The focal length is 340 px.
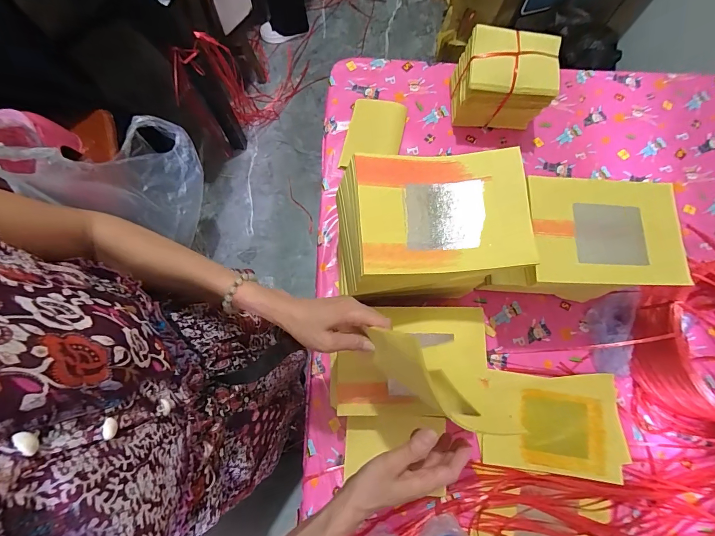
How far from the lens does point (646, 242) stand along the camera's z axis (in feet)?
1.643

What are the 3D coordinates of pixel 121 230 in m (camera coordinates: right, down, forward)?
(-0.248, -0.039, 0.360)

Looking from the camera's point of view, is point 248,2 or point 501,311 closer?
point 501,311

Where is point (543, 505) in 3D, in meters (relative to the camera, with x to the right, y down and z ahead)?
(0.310, 0.394, 0.569)

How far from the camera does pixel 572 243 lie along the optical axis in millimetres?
495

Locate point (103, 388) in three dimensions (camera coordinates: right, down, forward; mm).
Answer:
(-162, 77, 219)

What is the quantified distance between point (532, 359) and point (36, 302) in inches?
27.21

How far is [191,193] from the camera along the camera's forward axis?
3.588 ft

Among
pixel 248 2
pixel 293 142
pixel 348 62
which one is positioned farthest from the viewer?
pixel 293 142

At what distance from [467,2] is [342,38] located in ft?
1.964

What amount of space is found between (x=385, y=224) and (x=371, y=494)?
300mm

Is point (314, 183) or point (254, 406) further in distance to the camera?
point (314, 183)

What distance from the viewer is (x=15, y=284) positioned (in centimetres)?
21.1

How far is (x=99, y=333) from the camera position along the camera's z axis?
22.7 centimetres

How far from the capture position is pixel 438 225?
0.454 meters

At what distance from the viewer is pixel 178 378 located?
0.998 feet

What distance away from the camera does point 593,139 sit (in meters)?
0.735

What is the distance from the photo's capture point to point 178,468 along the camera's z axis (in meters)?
0.271

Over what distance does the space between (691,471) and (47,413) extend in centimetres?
89.0

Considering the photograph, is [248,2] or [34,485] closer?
[34,485]

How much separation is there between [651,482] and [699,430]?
5.19 inches

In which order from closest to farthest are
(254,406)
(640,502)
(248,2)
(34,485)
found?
(34,485)
(254,406)
(640,502)
(248,2)

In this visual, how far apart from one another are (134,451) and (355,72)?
776 millimetres
